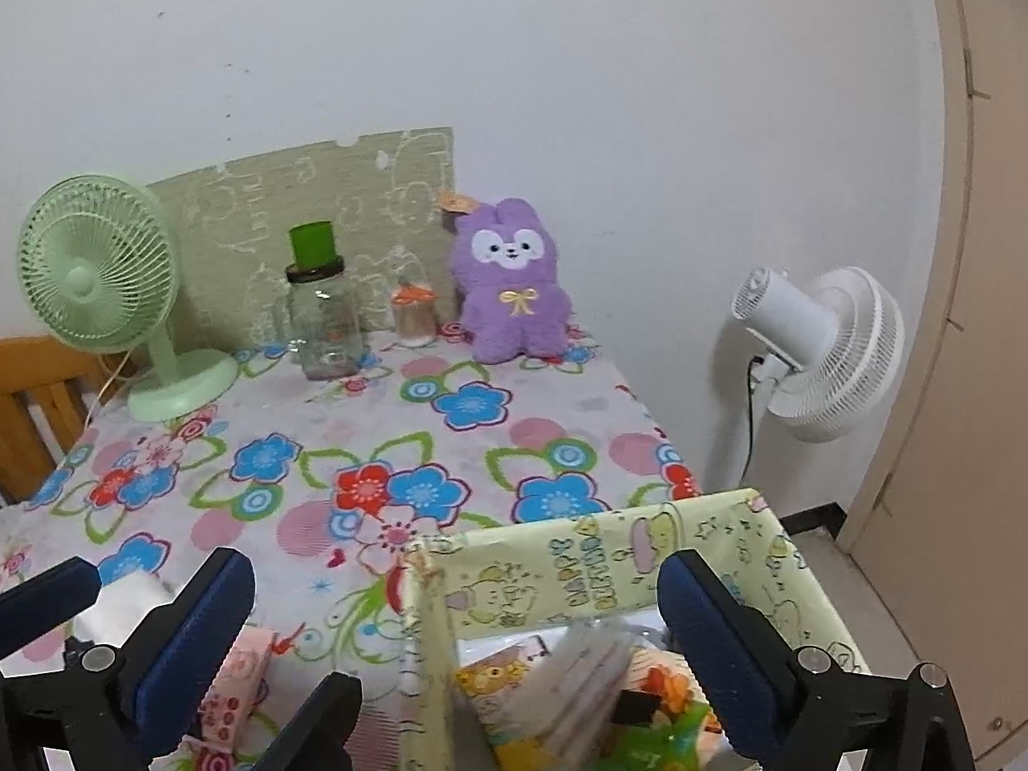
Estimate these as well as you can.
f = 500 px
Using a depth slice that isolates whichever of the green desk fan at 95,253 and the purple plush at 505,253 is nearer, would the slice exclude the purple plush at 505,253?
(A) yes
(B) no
(A)
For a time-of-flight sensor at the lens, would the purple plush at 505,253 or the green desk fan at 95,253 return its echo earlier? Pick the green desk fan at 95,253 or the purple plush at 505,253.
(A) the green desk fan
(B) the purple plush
(A)
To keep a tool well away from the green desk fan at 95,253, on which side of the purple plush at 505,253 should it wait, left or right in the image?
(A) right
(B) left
(A)
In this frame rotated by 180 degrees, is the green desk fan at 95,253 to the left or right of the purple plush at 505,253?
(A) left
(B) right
(B)
